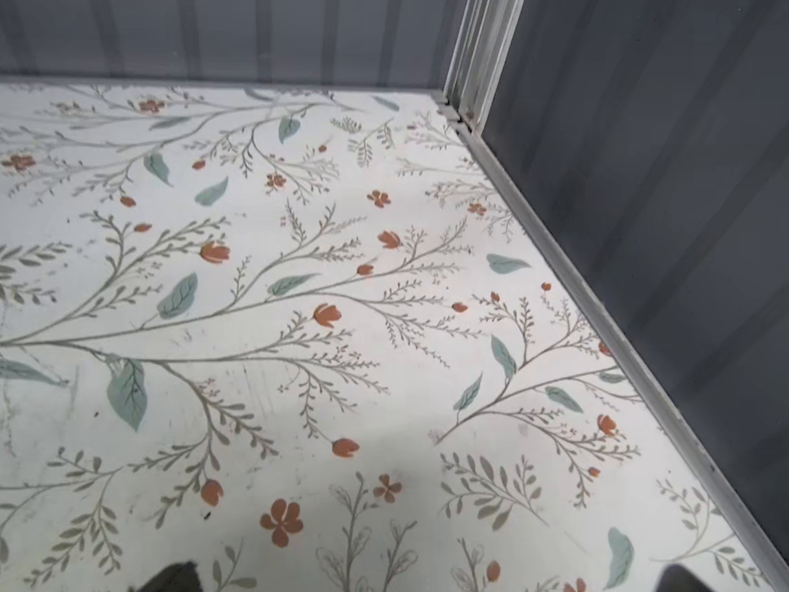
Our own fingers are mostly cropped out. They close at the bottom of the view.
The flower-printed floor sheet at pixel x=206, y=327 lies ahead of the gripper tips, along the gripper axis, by 150 millimeters.
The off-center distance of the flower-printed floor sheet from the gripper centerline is 110 millimeters to the left.
